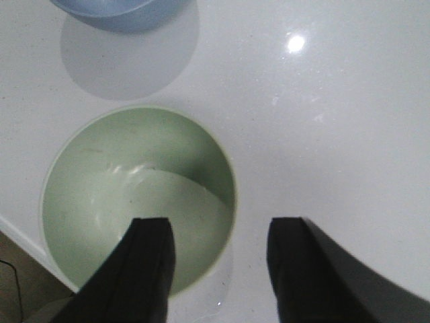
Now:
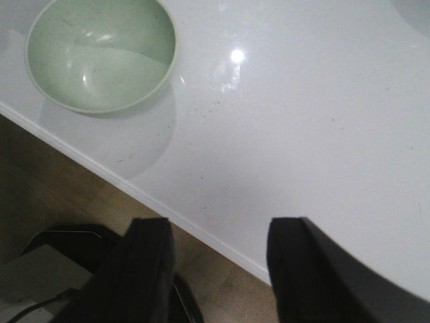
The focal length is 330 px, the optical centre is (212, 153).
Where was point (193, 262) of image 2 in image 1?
hidden
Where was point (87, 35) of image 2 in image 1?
[122, 157]
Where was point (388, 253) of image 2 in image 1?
out of view
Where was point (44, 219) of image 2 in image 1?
hidden
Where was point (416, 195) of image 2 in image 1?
out of view
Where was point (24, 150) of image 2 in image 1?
hidden
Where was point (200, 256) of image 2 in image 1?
hidden
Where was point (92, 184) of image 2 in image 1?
hidden
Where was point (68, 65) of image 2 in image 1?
[98, 201]
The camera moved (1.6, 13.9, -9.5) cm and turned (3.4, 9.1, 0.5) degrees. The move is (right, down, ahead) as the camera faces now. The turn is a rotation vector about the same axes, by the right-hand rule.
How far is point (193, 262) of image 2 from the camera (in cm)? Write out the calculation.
Match in image 1: hidden, so can't triangulate
Depth by eye ≈ 104.9 cm
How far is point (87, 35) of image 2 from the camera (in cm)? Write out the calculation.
Match in image 1: (122, 157)
Lens distortion: small
Without the rotation = (122, 157) rotated by (-3.4, -9.1, -0.5) degrees = (62, 179)
Parallax in y = 179 - 35 = 144 px
Pixels from centre = 179 - 153 = 26 px
Depth = (focal length × move down - pixels from centre × move ahead) / parallax = (330 × 13.9 - 26 × (-9.5)) / 144 = (4587 - (-247)) / 144 = 4834 / 144 = 33.6 cm
